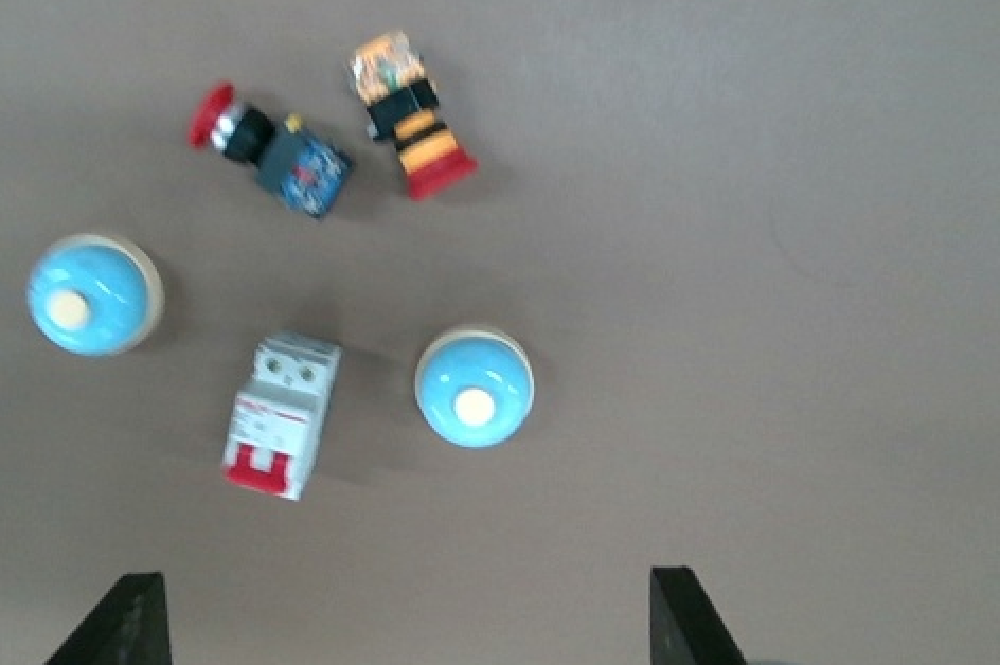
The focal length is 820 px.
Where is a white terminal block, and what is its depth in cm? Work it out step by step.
Location: (280, 407)
Edge pixels: (260, 490), (298, 336)
Size in pixels = sqrt((298 - 260)**2 + (490 - 336)**2) = 159 px
Actual size ~ 8.0 cm
Depth = focal length * actual size / size in pixels = 820 * 8.0 / 159 = 41.3 cm
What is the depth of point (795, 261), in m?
0.43
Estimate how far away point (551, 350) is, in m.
0.45
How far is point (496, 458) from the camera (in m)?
0.46
